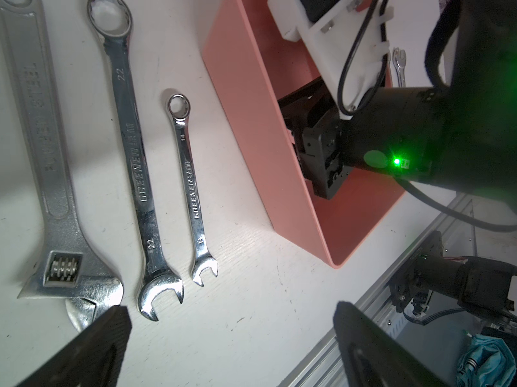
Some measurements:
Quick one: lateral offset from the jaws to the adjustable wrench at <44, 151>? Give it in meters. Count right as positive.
-0.137
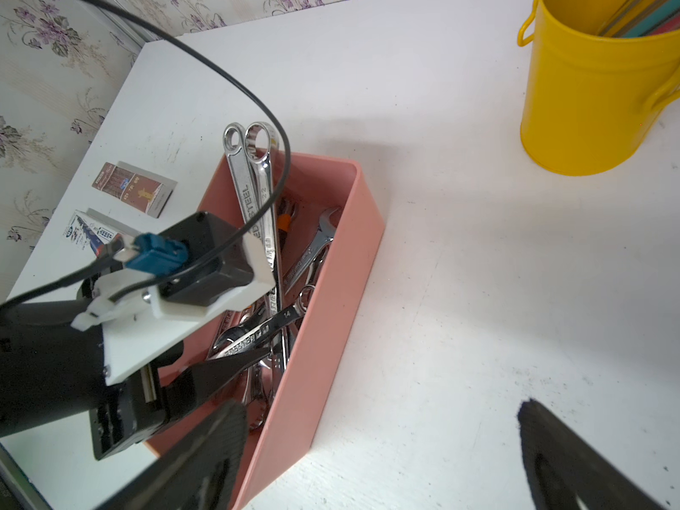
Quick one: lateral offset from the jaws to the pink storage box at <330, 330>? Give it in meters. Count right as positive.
-0.035
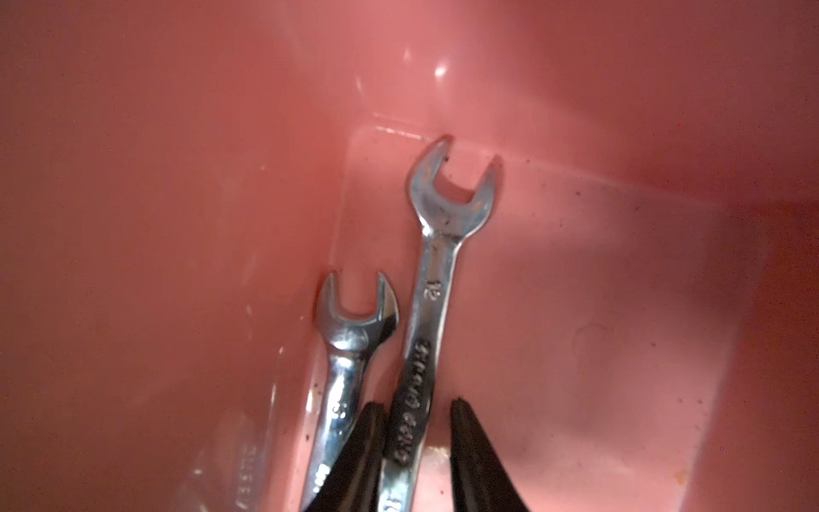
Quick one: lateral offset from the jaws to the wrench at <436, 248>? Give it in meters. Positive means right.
0.008
